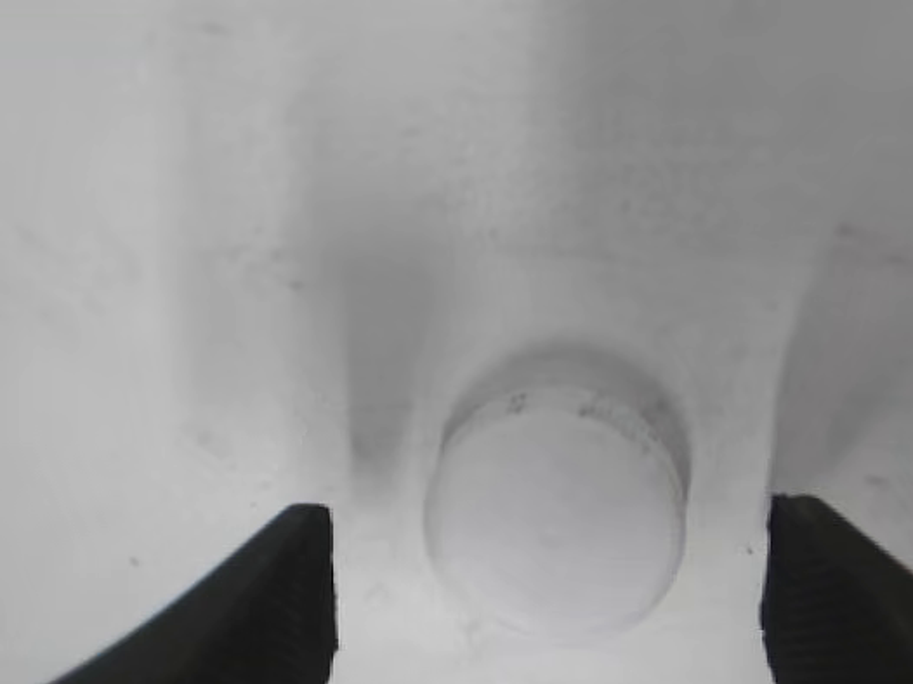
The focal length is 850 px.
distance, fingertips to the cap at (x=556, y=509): 9 mm
